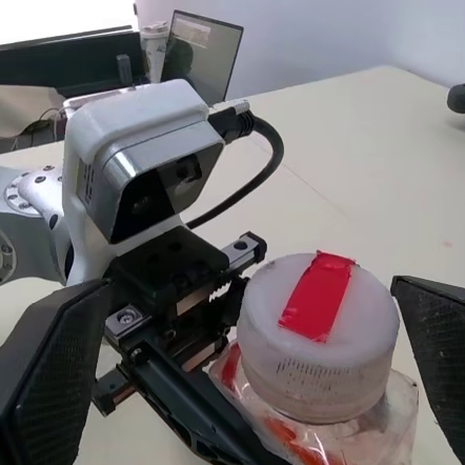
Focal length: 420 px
Operator: Measure the width of the red label strip @ x=308, y=315 from the image. In cm, please. No need to be exact.
Robot: around 1cm
